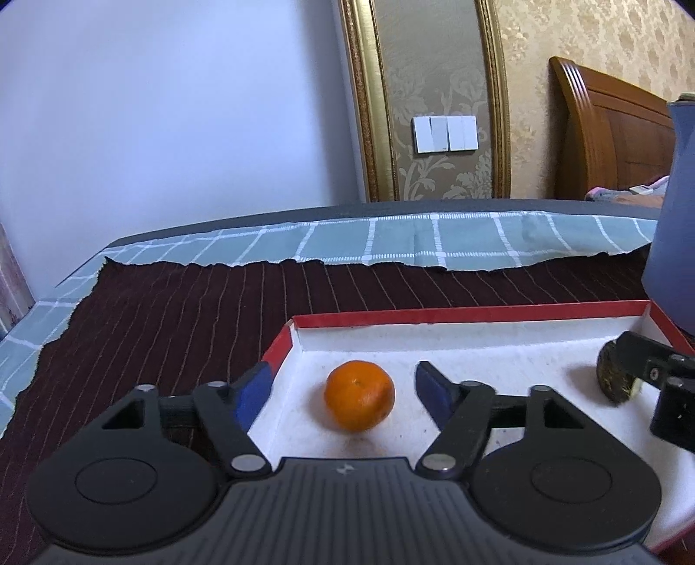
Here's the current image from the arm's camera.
Say someone nudges the dark red striped cloth at (172, 326) straight away from the middle of the picture. Would it slide left or right?
(A) right
(B) left
=> (B)
The shallow red-rimmed tray at (510, 348) would fall on which page of a book spread, right or left, if the image is printed as-is?
(A) left
(B) right
=> (B)
